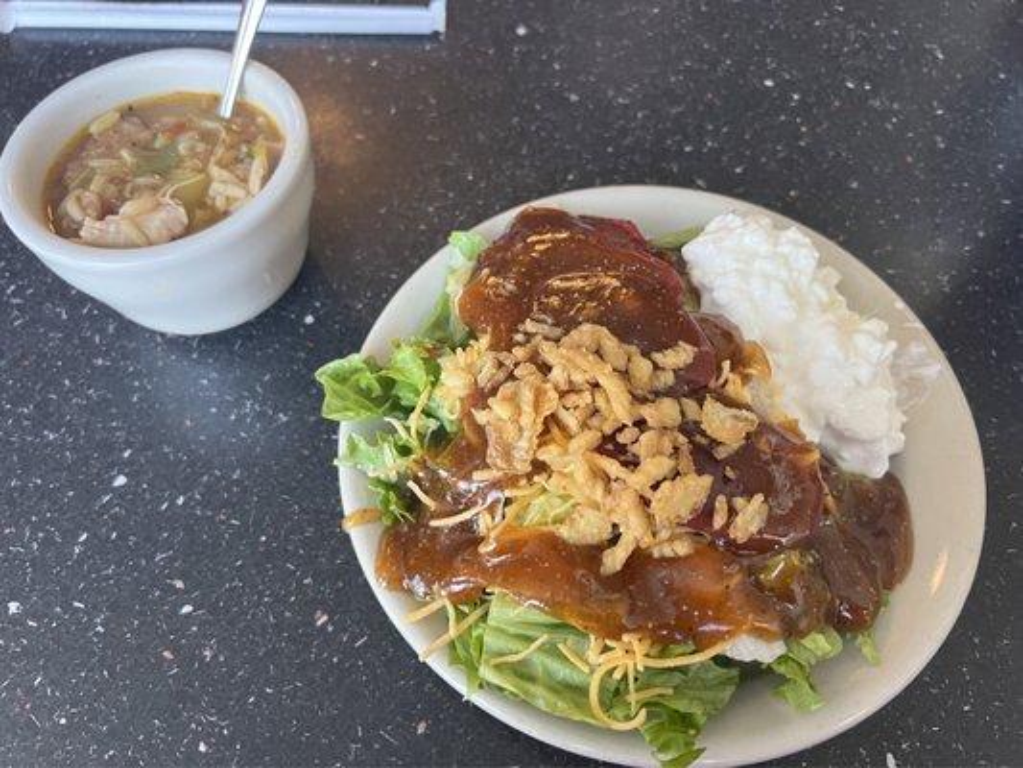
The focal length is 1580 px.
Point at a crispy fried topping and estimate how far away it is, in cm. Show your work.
Location: (595, 415)
Edges: (457, 354), (761, 527)
Span in pixels = sqrt((761 - 457)^2 + (527 - 354)^2) = 350 px
Actual span ≈ 12.0 cm
Distance from the camera = focal length * actual span / span in pixels = 1580 * 12.0 / 350 = 54.2 cm
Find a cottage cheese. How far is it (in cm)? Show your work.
Location: (805, 336)
Edges: (716, 217), (887, 469)
Span in pixels = sqrt((887 - 716)^2 + (469 - 217)^2) = 305 px
Actual span ≈ 11.5 cm
Distance from the camera = focal length * actual span / span in pixels = 1580 * 11.5 / 305 = 59.6 cm
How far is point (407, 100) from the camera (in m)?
0.788
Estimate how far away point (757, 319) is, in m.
0.597
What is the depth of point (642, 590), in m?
0.533
